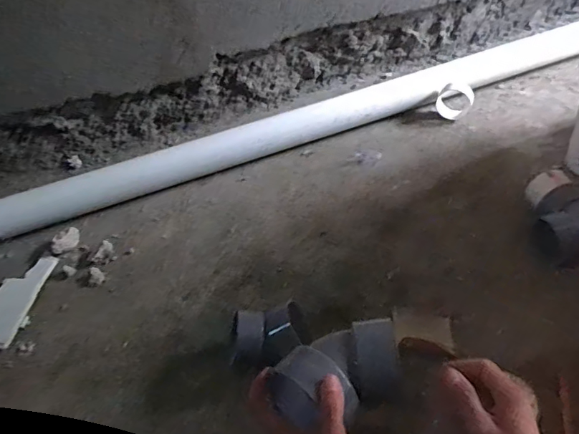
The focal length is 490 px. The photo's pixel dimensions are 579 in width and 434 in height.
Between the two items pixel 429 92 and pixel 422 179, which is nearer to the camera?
pixel 422 179

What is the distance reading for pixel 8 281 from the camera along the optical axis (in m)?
1.123

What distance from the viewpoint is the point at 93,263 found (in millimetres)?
1115

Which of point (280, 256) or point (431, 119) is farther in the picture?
point (431, 119)

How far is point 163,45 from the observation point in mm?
1279

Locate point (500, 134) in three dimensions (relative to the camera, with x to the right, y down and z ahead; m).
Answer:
(0.561, -0.220, 1.267)

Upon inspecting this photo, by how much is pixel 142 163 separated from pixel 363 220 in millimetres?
554

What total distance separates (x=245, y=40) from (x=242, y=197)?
0.447 m

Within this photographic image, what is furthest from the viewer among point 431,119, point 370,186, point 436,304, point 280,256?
point 431,119

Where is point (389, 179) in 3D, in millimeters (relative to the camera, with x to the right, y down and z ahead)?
(246, -92, 1184)

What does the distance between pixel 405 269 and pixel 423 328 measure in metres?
0.147

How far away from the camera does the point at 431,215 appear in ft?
3.545

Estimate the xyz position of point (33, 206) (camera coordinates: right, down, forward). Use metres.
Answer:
(-0.607, -0.025, 1.193)

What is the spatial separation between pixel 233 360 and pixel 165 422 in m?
0.165

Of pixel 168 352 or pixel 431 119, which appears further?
pixel 431 119

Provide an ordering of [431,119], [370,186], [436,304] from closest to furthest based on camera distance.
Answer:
[436,304]
[370,186]
[431,119]

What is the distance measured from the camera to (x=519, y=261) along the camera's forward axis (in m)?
0.958

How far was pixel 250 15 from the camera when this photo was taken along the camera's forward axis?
4.250ft

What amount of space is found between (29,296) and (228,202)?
476 millimetres

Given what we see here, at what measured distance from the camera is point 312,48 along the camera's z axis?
142.1cm

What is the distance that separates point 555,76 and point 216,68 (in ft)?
3.263

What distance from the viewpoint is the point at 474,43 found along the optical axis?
1.615 m

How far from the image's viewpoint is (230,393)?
32.90 inches
